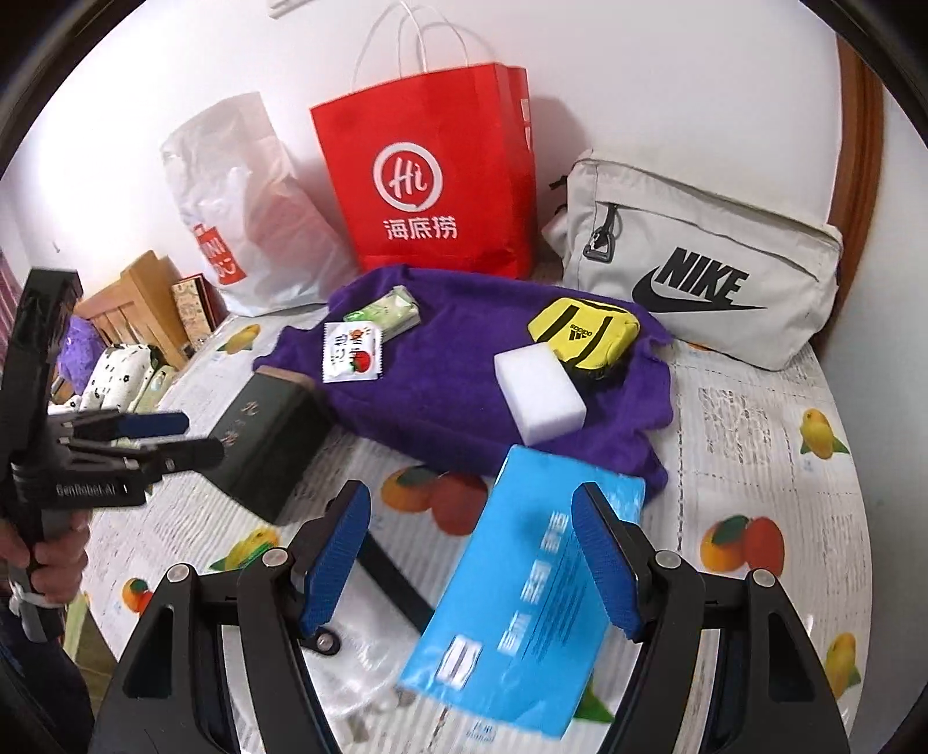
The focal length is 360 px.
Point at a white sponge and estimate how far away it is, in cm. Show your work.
Position in the image: (546, 404)
Edge pixels: (508, 404), (569, 378)
Size in the image = √((569 − 508)² + (404 − 378)²) = 66 px
True size ≈ 5.2 cm
Depth = focal length × true size / size in the image = 360 × 5.2 / 66 = 28.4 cm
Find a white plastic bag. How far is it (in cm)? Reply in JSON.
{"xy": [272, 252], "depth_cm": 37.6}
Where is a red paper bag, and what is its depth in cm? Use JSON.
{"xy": [430, 160], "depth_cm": 31.2}
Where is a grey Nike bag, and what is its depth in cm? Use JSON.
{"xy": [739, 278], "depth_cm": 26.0}
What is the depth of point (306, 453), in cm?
28.5
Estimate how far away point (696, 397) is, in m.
0.29
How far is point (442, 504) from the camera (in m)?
0.26
